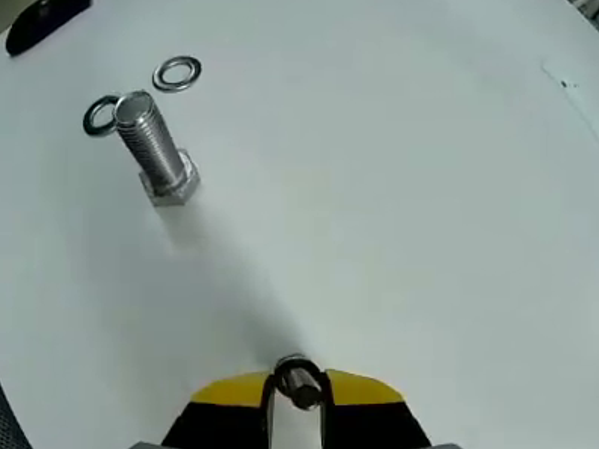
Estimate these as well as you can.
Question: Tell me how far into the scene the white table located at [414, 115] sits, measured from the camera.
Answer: roughly 20.2 centimeters

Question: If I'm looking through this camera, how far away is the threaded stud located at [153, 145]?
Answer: roughly 12.3 centimeters

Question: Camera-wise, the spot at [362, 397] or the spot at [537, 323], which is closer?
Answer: the spot at [362, 397]

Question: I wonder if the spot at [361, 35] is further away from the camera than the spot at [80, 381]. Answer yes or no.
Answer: yes

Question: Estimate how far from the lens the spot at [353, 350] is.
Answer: roughly 14.8 centimeters

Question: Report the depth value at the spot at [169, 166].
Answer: roughly 14.3 centimeters

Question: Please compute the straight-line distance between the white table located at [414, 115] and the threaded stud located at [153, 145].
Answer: roughly 16.7 centimeters

